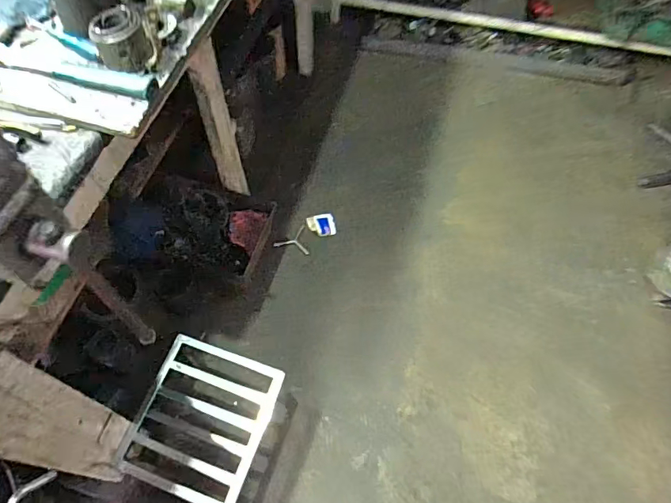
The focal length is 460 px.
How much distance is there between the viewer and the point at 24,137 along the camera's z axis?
694mm

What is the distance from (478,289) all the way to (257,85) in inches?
42.62

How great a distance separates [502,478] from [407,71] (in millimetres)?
1775

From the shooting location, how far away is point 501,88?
212.0cm

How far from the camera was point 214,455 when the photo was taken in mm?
1095

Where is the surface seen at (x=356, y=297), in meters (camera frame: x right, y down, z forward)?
(0.063, 0.152, 1.546)

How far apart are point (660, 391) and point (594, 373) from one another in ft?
0.645

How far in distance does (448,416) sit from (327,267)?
0.592 m

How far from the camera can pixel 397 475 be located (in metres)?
1.292

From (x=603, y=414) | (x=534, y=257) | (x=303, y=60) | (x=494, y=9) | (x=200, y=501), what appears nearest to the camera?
(x=200, y=501)

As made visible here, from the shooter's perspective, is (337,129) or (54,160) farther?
(337,129)

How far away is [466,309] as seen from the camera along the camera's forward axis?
1.560 meters

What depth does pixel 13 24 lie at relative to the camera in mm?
785

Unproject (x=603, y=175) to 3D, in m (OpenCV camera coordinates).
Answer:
(1.070, -0.307, 1.970)

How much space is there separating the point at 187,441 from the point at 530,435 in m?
0.951

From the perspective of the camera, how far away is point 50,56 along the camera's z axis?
0.757 m

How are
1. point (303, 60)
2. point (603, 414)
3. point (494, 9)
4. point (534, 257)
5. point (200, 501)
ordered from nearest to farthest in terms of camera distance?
point (200, 501)
point (603, 414)
point (534, 257)
point (303, 60)
point (494, 9)

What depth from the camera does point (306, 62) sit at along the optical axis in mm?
1970

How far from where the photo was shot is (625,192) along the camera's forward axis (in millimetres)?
1944

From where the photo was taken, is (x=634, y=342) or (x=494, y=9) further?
(x=494, y=9)

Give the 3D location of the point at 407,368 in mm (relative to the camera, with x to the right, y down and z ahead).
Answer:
(212, 357, 1444)

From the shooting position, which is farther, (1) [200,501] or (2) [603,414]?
(2) [603,414]

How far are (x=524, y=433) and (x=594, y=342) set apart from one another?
402 millimetres
